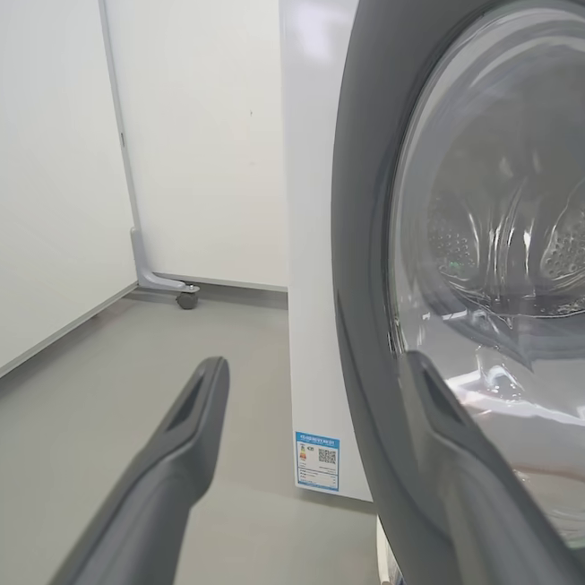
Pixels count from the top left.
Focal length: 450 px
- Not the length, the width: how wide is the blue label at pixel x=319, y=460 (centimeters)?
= 6.2
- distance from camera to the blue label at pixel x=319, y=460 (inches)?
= 24.6
